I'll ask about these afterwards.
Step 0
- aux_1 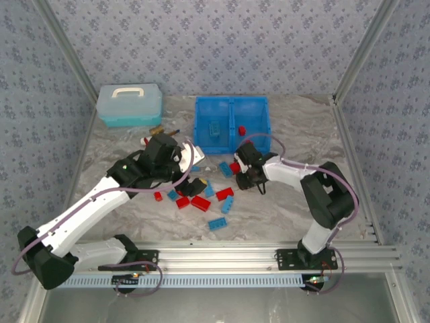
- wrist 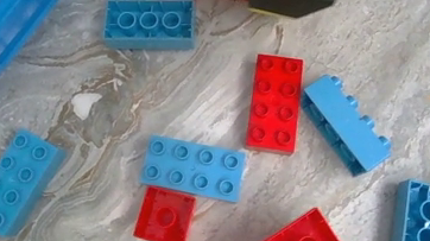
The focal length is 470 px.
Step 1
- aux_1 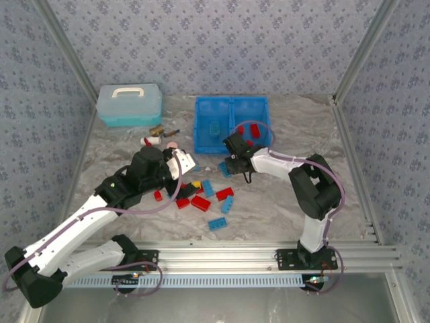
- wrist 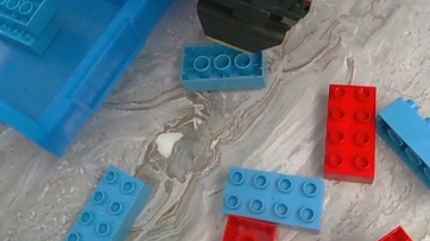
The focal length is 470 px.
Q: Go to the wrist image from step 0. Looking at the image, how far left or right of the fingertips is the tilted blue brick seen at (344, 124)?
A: right: 3 in
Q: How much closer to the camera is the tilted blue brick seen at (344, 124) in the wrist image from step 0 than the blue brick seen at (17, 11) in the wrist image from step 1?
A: 5 in
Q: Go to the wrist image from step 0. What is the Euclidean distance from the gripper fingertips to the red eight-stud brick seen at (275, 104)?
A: about 9 in
